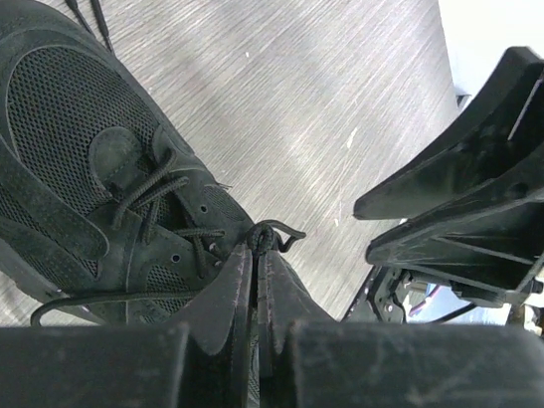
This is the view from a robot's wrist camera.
Input: Estimate the extra distance from the camera to pixel <198, 279> compared with pixel <212, 317>. Give it in inches.
Output: 4.7
Input: Report the depth value at pixel <318, 314>. Give it in inches.
Output: 3.3
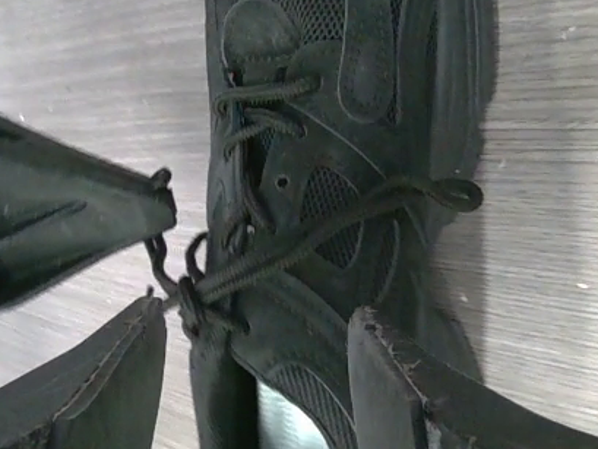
Input: Estimate the extra distance from the camera to pixel <37, 316> compared with pixel <424, 294>. Give it in inches.
Output: 9.9
Input: Report the depth value at pixel <266, 204>. Give it in inches.
Output: 7.6
